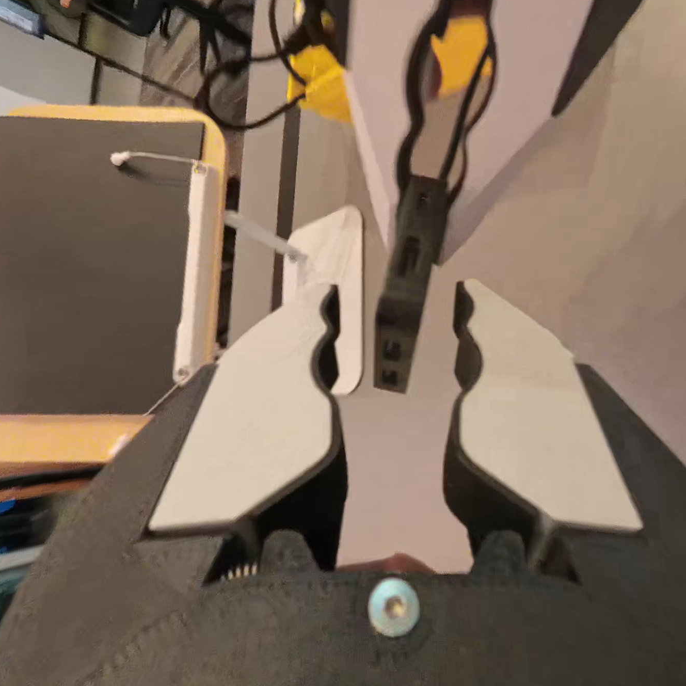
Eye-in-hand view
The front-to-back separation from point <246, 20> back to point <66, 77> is 235.8cm.
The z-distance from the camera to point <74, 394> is 41.0cm.
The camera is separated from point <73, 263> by 42.4cm.
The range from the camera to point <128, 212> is 42.1cm.
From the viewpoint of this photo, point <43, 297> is 42.6cm away.
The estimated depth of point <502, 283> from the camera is 33.4cm.
